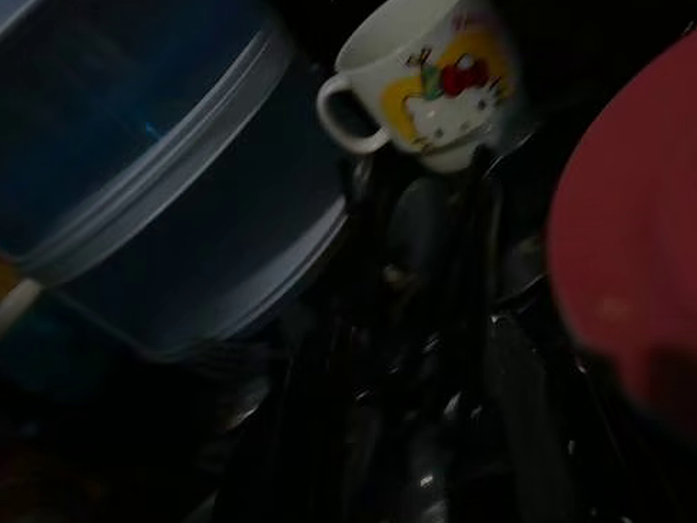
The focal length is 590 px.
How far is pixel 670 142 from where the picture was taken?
21.7cm

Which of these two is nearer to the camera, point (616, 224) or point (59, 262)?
point (616, 224)

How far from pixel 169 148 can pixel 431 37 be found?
136 millimetres

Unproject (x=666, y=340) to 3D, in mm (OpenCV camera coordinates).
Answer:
(93, 23, 167)

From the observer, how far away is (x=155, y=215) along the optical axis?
0.978ft

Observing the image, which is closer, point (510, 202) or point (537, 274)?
point (537, 274)

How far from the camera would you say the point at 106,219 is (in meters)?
0.30

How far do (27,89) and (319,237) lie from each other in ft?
0.53

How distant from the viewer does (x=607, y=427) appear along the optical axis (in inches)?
2.90

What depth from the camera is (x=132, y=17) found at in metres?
0.29

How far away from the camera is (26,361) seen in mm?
431

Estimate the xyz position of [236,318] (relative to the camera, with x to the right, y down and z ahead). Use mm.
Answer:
(-66, 34, 352)

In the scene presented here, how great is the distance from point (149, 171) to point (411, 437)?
0.594 feet

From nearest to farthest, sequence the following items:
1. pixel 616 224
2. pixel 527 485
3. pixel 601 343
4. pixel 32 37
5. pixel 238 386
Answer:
pixel 527 485 → pixel 601 343 → pixel 616 224 → pixel 32 37 → pixel 238 386

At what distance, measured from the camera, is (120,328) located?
0.37 metres

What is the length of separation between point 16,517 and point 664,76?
0.37m

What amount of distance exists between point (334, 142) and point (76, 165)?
140mm

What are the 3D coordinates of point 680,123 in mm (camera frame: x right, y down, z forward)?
(129, -53, 219)

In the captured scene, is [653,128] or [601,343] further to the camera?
[653,128]

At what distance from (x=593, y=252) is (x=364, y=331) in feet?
0.35

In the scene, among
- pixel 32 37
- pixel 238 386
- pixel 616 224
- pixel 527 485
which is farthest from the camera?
pixel 238 386

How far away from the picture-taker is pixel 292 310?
337mm

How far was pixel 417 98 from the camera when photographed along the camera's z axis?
0.928 ft
